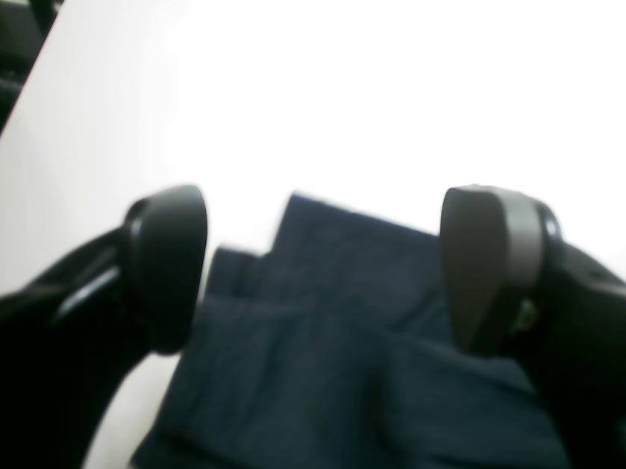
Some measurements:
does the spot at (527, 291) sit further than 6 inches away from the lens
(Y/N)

N

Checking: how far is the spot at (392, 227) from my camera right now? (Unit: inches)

The depth is 7.9 inches.

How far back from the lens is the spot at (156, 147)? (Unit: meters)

About 0.247 meters.

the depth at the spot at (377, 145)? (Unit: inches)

I'd estimate 8.6 inches.

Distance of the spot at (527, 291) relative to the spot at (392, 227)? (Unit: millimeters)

That's roughly 130 millimeters.

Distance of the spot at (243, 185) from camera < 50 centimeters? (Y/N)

Y

